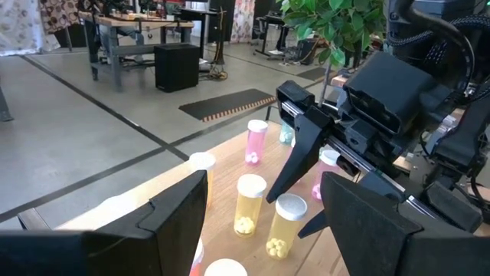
I'm trying to figure out where the yellow medicine bottle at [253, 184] is compared to the tips of the gripper fingers. Can you give me x, y, z in mm? The axes follow the camera: x right, y down, z forward.
=> (-4, 21, 118)
